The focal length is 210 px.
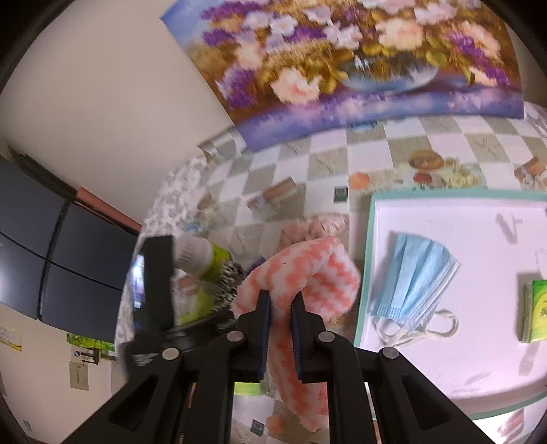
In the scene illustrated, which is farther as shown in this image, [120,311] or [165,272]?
[120,311]

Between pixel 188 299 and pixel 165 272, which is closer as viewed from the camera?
pixel 165 272

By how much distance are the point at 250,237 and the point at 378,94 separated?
313 millimetres

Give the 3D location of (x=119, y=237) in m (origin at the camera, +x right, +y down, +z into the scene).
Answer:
(-1.133, -0.019, 1.200)

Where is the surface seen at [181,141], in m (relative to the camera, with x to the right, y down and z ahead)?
(-0.302, -0.311, 0.560)

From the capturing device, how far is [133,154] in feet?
2.101

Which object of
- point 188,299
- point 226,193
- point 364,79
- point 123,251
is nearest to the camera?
point 364,79

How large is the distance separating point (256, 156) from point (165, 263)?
32.9 centimetres

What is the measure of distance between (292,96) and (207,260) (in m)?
0.296

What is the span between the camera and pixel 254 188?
369 mm

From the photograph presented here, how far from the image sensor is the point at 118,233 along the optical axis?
1192 mm

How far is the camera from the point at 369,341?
0.180 m

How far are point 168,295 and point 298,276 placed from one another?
95mm

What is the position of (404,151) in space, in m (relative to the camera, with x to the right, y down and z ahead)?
(0.179, -0.125, 0.235)

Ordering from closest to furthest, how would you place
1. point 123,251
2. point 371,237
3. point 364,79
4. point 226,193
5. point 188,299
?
point 371,237
point 364,79
point 188,299
point 226,193
point 123,251

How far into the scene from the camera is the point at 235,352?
0.229 ft

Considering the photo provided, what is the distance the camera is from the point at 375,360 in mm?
65

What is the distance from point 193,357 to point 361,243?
0.211m

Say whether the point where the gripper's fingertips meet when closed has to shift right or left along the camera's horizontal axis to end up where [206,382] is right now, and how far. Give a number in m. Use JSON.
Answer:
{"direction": "left", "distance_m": 0.023}

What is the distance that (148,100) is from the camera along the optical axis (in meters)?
0.409

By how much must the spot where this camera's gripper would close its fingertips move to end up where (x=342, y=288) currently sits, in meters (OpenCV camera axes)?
(0.044, -0.003, 0.010)

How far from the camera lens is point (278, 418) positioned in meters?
0.189

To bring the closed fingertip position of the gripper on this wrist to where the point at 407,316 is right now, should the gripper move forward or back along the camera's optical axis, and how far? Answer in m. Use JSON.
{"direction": "forward", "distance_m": 0.028}

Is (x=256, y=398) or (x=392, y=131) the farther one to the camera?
(x=392, y=131)

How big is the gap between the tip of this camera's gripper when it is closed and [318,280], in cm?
3.3

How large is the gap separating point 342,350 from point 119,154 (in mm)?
978

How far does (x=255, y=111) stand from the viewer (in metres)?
0.336
